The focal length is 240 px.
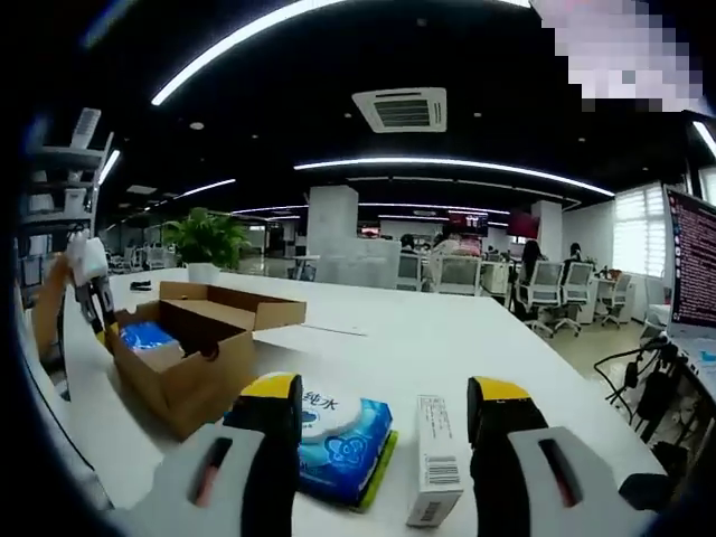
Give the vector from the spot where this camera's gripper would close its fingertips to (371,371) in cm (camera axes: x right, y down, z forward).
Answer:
(-1.9, 10.9, 24.1)

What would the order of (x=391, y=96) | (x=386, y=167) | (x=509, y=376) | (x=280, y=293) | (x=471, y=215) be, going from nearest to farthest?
1. (x=509, y=376)
2. (x=280, y=293)
3. (x=391, y=96)
4. (x=471, y=215)
5. (x=386, y=167)

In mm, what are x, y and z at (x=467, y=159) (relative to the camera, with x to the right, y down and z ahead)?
(1494, -1882, 3364)

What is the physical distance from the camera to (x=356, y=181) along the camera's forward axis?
4887mm

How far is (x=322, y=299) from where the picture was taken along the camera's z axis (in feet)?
2.837

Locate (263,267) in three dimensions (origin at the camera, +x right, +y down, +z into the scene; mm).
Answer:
(-2565, -119, 4906)

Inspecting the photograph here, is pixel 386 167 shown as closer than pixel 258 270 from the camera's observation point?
Yes

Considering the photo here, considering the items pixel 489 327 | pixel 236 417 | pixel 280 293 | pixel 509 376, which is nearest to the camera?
pixel 236 417

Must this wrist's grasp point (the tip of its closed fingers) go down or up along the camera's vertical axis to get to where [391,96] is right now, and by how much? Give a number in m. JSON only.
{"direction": "up", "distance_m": 1.847}

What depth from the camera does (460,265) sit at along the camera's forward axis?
7.767ft

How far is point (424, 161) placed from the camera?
353.4 cm

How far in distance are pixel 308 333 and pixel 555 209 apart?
597.9cm

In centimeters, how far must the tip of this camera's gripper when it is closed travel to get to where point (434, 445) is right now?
7.6

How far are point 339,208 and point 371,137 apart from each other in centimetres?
224.4

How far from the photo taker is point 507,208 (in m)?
4.608

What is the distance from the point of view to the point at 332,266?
4.254ft

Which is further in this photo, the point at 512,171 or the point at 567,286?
the point at 512,171

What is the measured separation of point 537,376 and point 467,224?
3.334m

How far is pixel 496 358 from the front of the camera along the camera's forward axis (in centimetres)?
41.1

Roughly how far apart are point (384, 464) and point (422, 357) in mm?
271

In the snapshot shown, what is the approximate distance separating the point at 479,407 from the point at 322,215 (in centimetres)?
532.2

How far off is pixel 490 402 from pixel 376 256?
117.9 cm

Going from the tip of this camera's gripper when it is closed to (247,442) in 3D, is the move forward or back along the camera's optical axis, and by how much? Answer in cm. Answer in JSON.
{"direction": "back", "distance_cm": 7.6}

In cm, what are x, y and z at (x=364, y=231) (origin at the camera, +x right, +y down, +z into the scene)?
(-25.8, -87.9, 485.0)

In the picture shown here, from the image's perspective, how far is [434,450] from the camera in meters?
0.128

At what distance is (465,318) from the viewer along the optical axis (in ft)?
2.284
